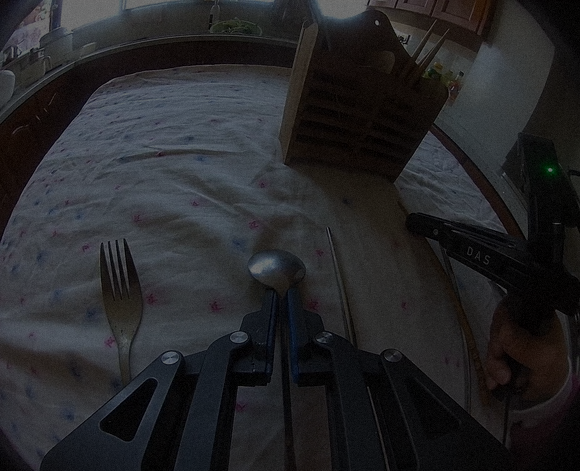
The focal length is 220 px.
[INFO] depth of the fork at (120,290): 11 cm
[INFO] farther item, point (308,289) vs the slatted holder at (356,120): the slatted holder at (356,120)
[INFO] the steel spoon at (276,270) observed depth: 13 cm
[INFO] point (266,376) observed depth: 6 cm
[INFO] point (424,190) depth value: 25 cm
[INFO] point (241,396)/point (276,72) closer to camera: point (241,396)
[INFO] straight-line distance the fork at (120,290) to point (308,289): 12 cm
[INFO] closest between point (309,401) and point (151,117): point (309,401)
